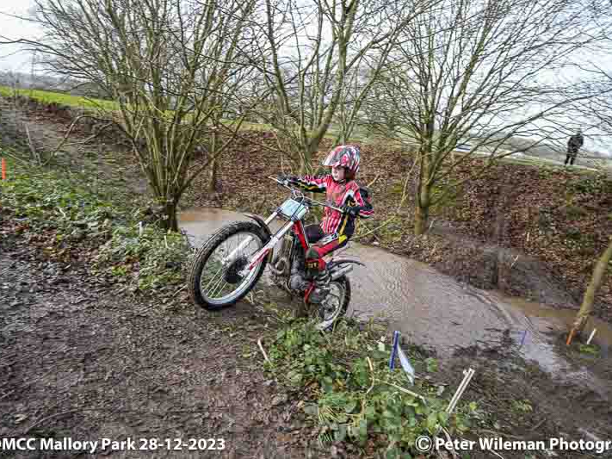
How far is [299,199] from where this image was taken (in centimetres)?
357

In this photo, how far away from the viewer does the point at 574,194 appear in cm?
1302

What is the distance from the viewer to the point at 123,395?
7.46ft

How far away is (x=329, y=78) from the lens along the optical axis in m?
6.42

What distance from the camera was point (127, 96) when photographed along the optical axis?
268 inches

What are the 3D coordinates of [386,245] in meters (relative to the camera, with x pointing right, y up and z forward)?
(2.84, -0.54, 11.75)

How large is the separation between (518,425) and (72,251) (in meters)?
5.82

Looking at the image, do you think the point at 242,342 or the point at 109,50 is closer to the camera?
the point at 242,342

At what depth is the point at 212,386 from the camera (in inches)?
102

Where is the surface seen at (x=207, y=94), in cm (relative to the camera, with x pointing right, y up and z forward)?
(-172, 237, 587)

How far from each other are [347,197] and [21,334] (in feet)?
10.5

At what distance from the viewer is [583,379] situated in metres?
5.91

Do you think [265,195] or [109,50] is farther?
[265,195]

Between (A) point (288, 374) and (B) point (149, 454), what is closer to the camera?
(B) point (149, 454)

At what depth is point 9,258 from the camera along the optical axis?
388cm

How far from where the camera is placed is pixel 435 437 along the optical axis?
2.20 m

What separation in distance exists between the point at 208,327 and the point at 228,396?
971mm

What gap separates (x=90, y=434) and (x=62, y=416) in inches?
9.4

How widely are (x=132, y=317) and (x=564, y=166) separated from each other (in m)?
16.9

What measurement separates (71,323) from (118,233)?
74.7 inches

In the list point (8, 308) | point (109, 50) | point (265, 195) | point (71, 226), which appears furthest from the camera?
point (265, 195)

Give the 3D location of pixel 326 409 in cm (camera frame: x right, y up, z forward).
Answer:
(15, -130, 242)

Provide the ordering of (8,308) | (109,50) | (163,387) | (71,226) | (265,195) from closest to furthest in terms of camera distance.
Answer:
(163,387) < (8,308) < (71,226) < (109,50) < (265,195)
